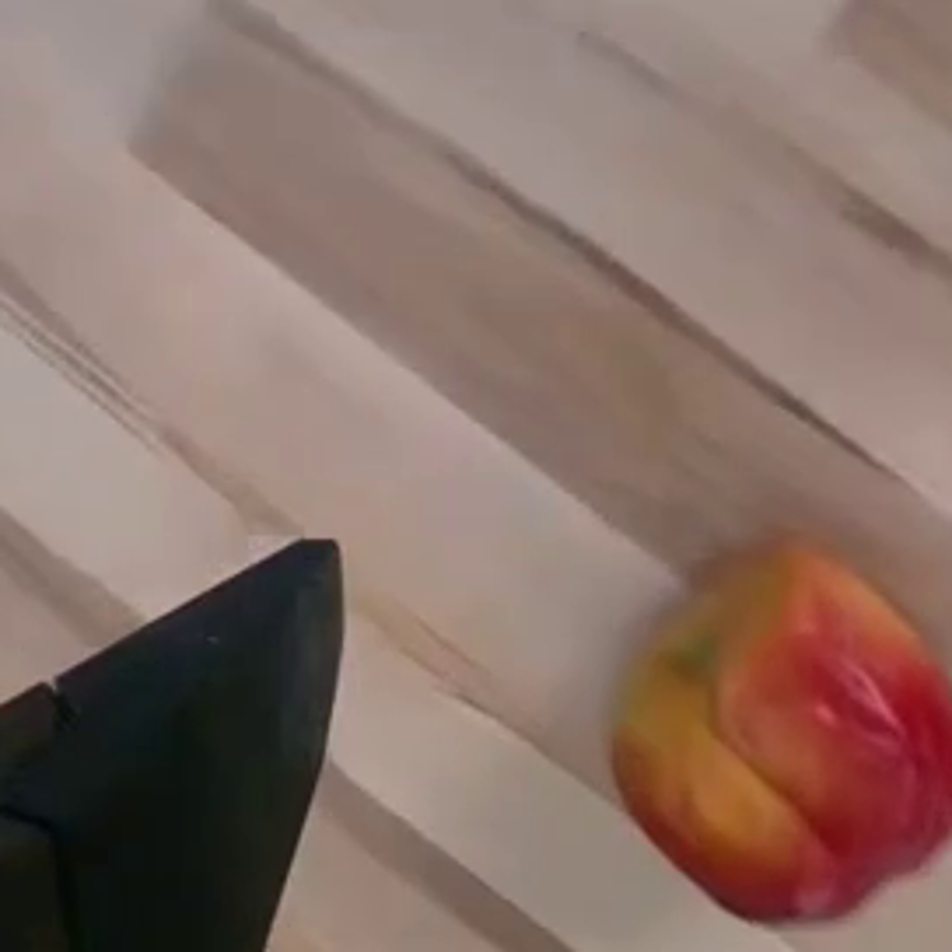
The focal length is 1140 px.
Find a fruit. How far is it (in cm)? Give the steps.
Location: (792, 747)
Edge pixels: (670, 623), (913, 866)
Size in pixels = sqrt((913 - 670)^2 + (866 - 623)^2) = 344 px
Actual size: about 5.6 cm
Depth = focal length * actual size / size in pixels = 1140 * 5.6 / 344 = 18.6 cm
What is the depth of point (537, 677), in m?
0.247
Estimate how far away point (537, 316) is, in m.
0.228
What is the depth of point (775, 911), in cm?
19.0
